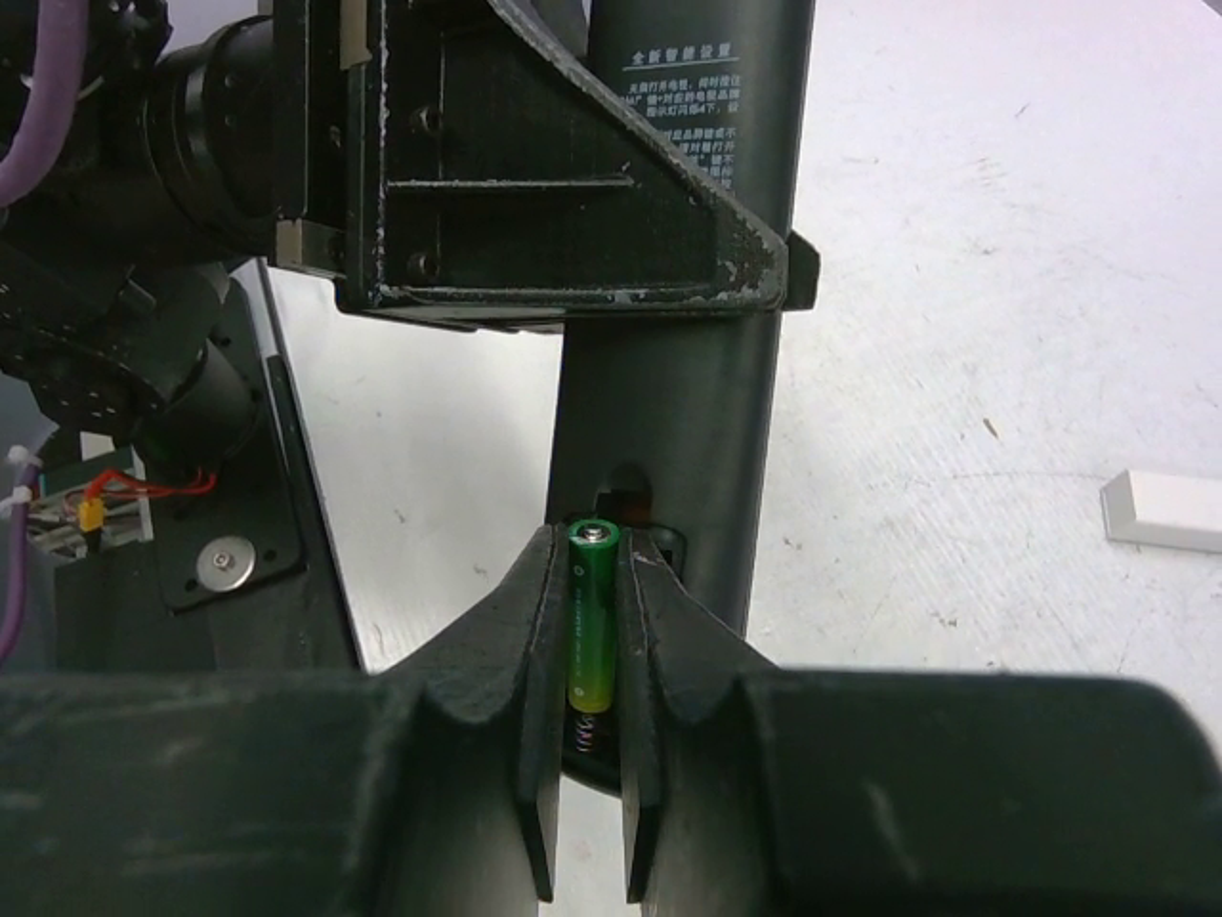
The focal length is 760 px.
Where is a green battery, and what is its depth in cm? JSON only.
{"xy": [592, 535], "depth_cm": 13.8}
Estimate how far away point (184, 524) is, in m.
0.384
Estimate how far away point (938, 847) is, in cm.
3.0
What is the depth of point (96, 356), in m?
0.282
